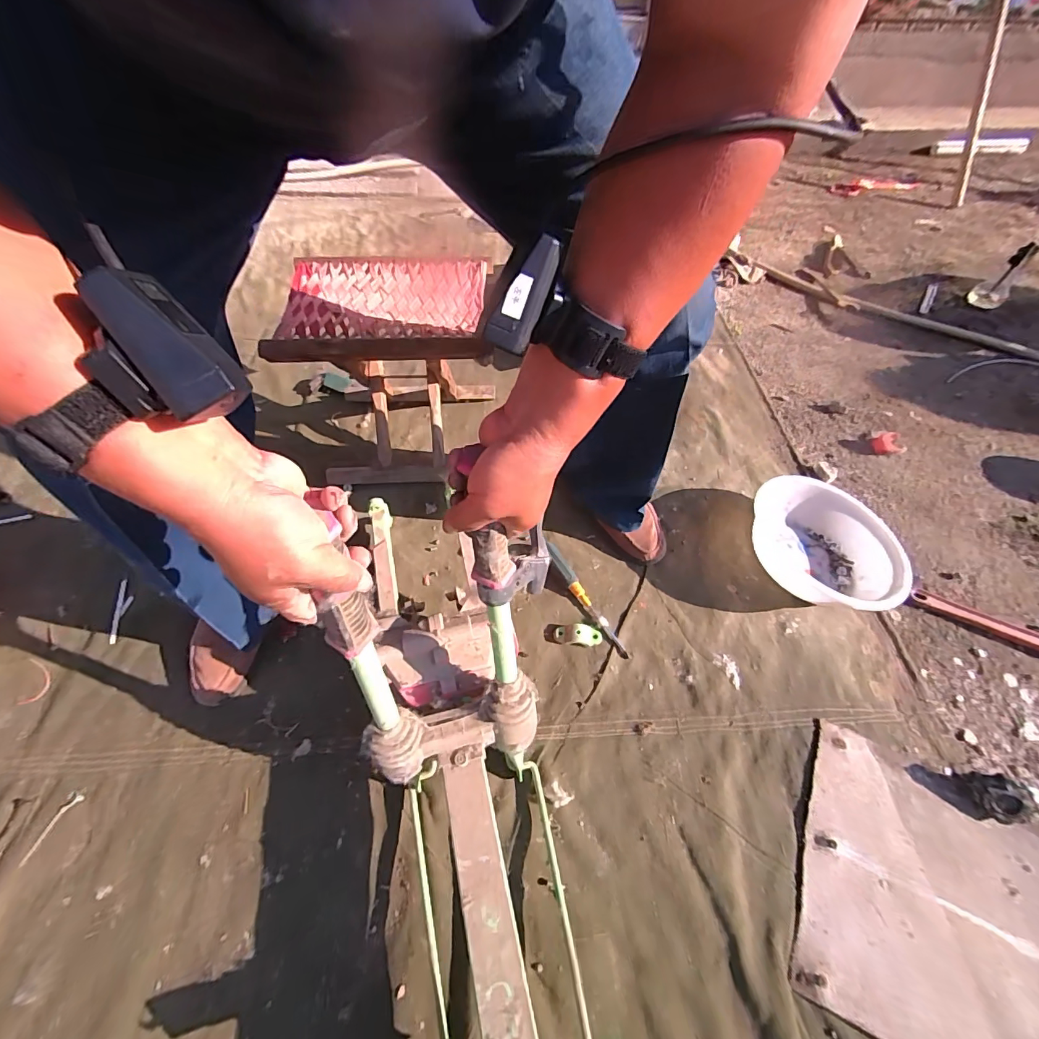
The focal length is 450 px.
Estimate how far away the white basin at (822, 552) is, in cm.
75.9
